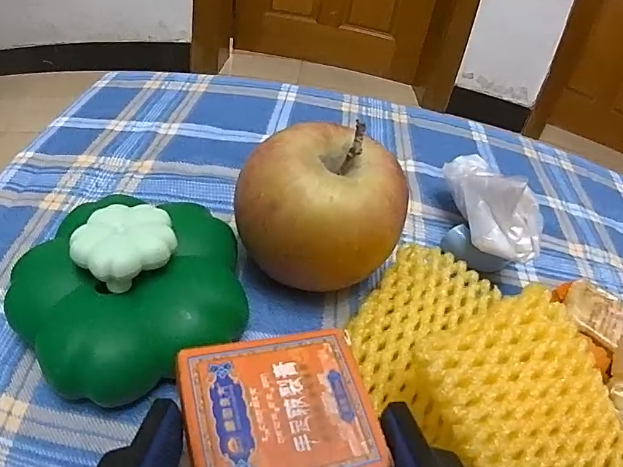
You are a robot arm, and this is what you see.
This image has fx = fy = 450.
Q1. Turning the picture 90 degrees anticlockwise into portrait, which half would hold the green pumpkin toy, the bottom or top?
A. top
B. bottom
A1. B. bottom

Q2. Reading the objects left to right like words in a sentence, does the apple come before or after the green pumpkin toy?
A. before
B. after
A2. B. after

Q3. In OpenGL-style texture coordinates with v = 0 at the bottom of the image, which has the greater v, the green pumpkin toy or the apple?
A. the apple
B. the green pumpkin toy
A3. A. the apple

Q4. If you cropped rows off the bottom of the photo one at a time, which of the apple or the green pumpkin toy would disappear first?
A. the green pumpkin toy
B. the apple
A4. A. the green pumpkin toy

